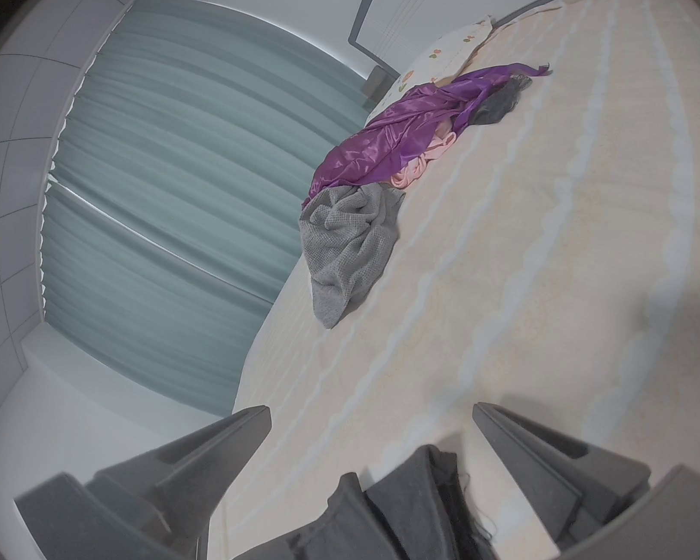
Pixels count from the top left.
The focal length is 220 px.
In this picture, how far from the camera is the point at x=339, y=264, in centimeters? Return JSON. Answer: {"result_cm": 26.2}
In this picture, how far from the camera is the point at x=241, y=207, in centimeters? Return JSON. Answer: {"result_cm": 137.3}
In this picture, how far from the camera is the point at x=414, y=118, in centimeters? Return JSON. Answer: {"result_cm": 30.1}
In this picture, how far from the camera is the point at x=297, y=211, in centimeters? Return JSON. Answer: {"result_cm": 145.5}
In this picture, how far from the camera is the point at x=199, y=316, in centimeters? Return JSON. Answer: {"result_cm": 158.6}
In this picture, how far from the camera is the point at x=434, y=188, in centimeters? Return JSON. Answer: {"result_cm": 26.8}
